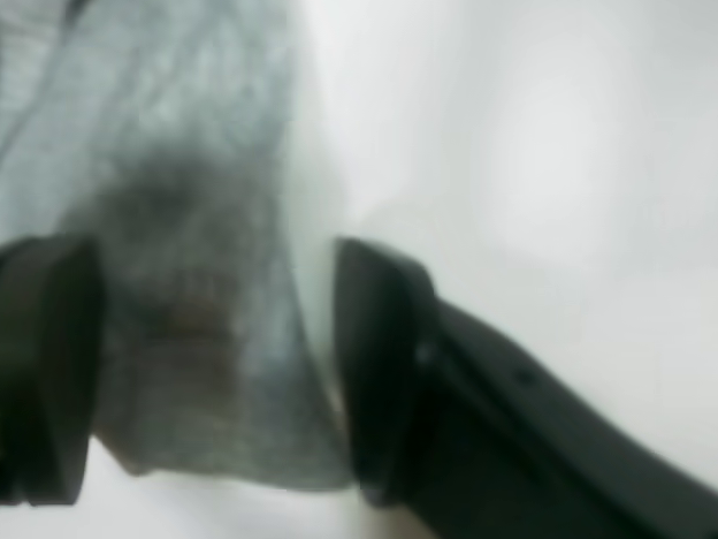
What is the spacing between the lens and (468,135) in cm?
14.8

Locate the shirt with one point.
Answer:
[203, 361]

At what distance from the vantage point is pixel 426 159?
147mm

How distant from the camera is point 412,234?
0.148m

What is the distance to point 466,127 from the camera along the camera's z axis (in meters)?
0.148

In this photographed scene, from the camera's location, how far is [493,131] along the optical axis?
14.8 centimetres
